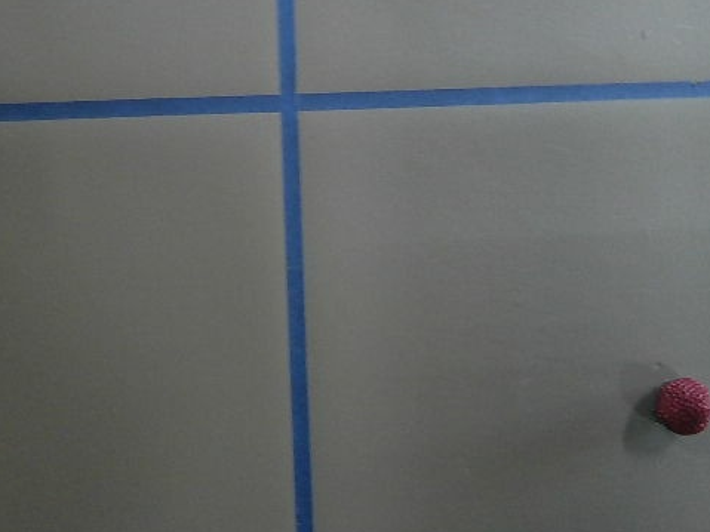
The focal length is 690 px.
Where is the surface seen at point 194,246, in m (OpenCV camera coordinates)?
(-0.089, -0.011, 0.387)

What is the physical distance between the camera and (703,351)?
395mm

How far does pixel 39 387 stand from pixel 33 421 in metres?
0.02

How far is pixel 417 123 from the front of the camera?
38.6cm

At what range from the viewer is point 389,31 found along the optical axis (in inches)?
15.10

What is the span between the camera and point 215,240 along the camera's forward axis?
1.268ft

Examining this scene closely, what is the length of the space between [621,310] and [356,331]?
153 millimetres

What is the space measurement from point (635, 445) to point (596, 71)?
216 millimetres

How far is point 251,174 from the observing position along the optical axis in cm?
38.5

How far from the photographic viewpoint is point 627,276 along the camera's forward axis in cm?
39.2

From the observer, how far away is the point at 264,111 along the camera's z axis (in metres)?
0.38

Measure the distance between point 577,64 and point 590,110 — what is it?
2.7 centimetres

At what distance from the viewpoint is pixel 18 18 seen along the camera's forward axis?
0.38m

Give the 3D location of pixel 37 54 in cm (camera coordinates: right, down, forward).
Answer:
(-17.5, -11.7, 38.1)

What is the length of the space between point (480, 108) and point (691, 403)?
0.645 ft

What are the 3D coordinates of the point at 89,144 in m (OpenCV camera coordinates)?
(-0.146, -0.067, 0.383)

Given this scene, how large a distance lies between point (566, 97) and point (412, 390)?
0.620 ft

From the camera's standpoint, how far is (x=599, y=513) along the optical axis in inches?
15.63
